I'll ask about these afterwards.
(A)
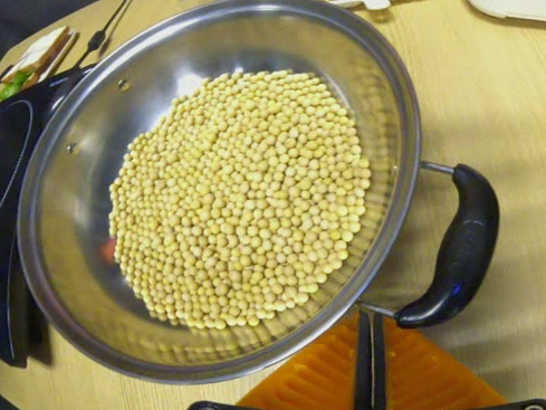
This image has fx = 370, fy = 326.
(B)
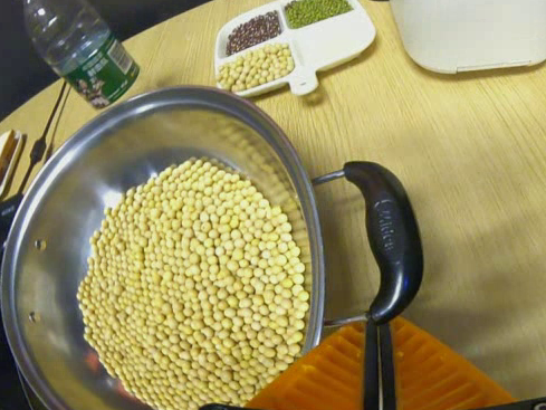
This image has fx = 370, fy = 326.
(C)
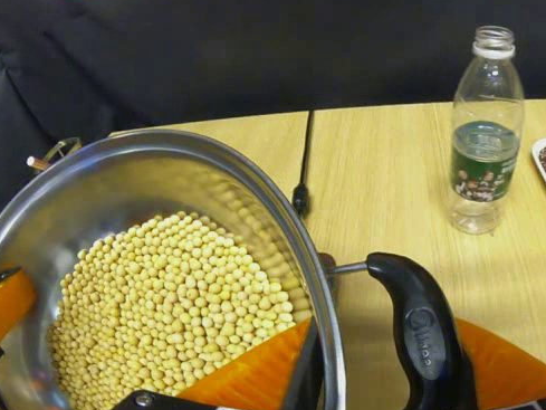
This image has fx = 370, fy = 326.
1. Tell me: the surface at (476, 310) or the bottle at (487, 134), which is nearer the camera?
The bottle at (487, 134).
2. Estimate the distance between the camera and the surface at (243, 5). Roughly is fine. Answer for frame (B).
41 centimeters.
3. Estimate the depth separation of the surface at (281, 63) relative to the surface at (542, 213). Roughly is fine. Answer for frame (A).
8 centimeters.
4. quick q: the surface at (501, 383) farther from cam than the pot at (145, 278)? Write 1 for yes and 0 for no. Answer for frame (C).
0
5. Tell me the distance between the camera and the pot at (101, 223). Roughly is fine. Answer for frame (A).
26 centimeters.
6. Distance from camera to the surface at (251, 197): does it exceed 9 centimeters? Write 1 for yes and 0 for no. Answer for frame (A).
1
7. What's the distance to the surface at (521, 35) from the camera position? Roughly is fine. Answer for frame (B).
17 centimeters.
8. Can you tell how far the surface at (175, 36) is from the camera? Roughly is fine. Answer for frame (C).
50 centimeters.
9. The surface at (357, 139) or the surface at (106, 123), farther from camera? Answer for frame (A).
The surface at (106, 123).
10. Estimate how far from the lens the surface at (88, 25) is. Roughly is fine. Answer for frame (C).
49 centimeters.
